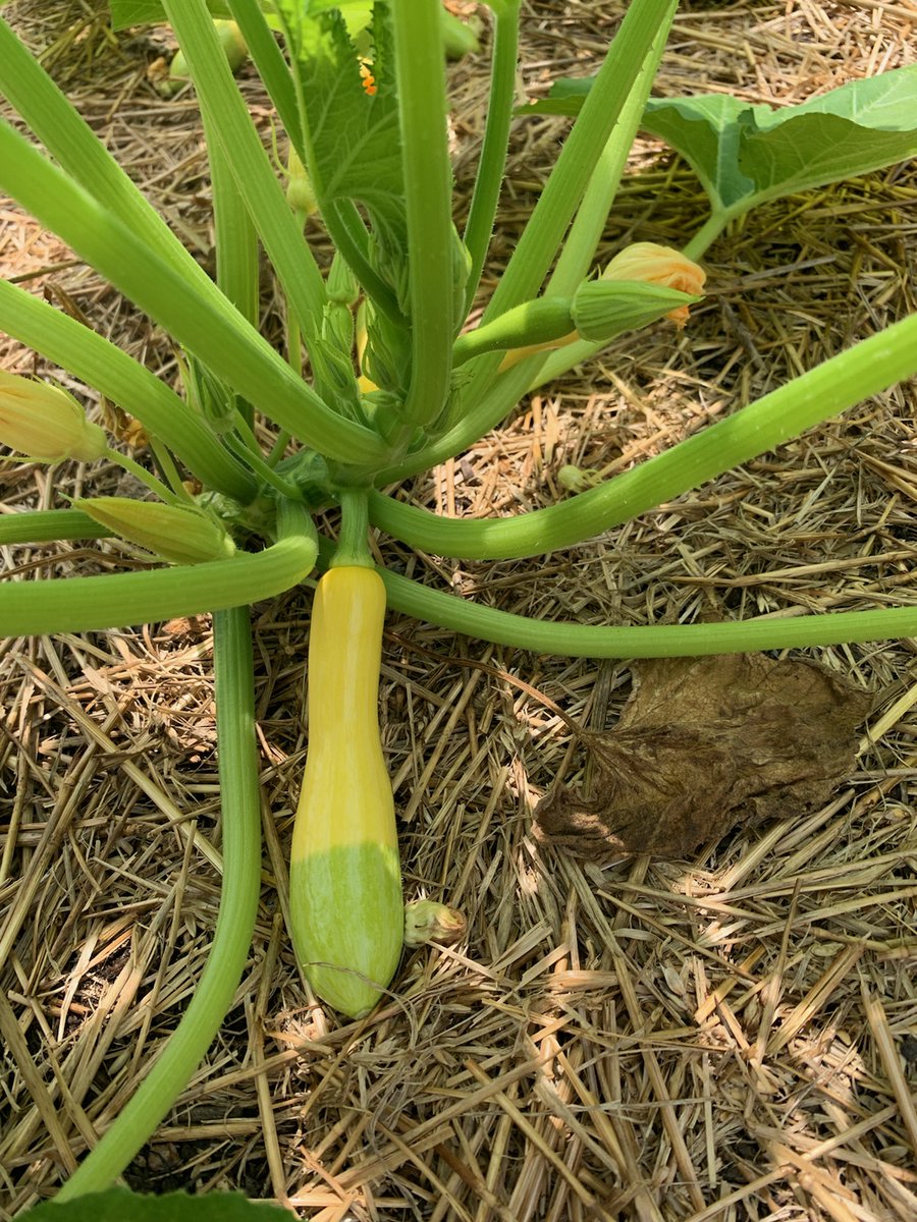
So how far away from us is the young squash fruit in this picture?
0.590 m
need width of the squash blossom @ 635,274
0.040 m
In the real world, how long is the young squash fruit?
0.177 m
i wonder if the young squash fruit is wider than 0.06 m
no
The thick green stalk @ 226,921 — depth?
0.574 m
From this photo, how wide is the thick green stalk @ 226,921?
0.014 m
